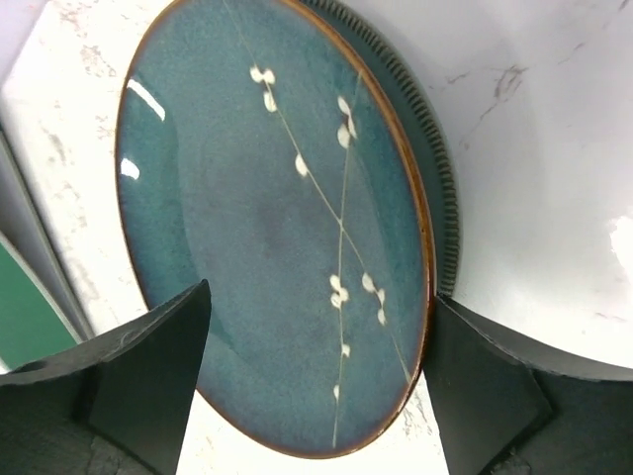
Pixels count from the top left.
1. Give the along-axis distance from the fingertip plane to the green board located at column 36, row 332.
12.2 cm
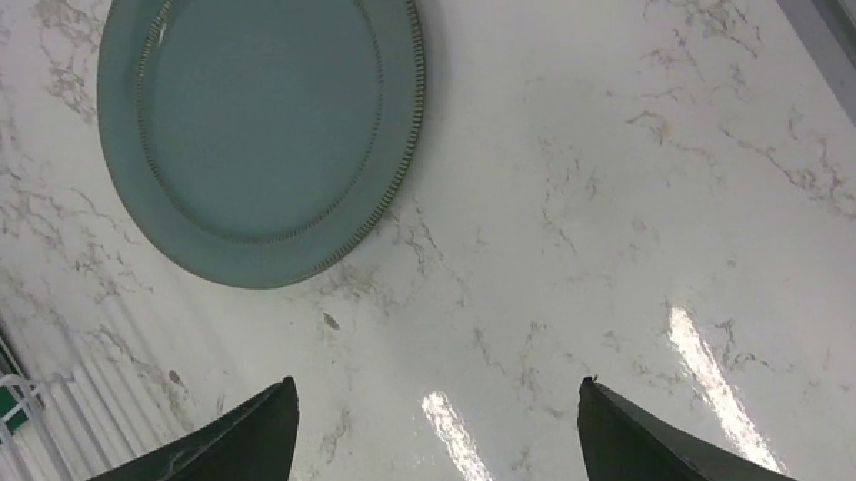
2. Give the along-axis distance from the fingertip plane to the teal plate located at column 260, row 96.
23.9 cm
